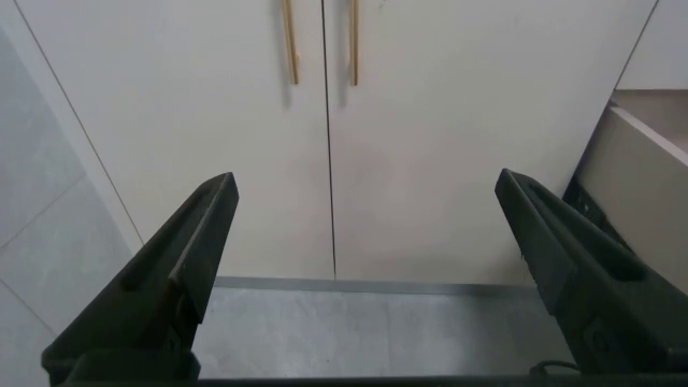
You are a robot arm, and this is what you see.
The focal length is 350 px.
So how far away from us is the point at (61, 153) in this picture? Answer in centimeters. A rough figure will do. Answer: around 57 cm
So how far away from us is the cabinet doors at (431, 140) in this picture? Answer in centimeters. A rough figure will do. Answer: around 55 cm
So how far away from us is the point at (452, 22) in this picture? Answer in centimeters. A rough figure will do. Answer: around 44 cm
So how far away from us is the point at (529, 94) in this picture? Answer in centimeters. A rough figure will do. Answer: around 50 cm
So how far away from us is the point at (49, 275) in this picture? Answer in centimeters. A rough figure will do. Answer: around 56 cm
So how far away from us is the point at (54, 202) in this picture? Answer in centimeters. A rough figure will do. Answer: around 56 cm
